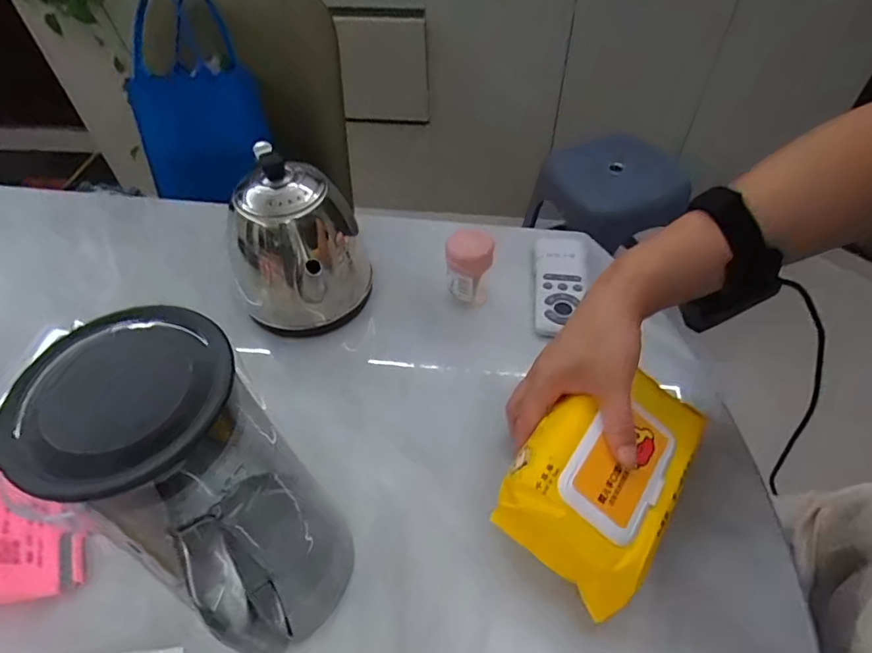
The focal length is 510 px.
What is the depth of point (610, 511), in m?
0.345
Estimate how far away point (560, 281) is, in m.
0.546
